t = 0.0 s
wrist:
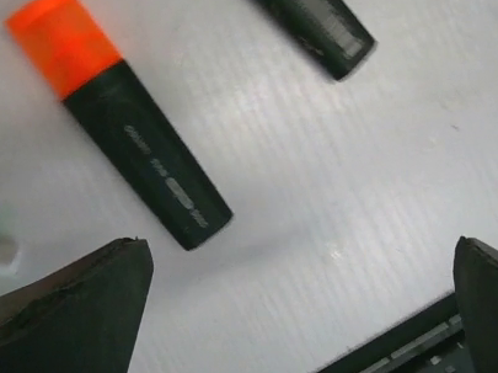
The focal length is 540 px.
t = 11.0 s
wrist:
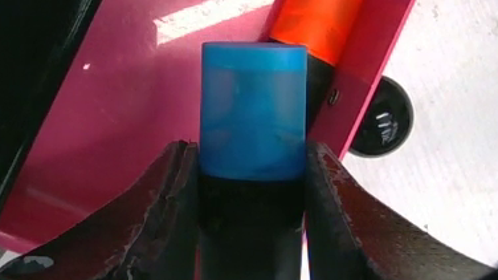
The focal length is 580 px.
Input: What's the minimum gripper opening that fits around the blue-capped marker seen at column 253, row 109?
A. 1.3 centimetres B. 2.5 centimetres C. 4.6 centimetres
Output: B. 2.5 centimetres
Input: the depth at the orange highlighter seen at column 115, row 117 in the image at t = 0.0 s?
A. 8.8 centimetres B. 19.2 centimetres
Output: B. 19.2 centimetres
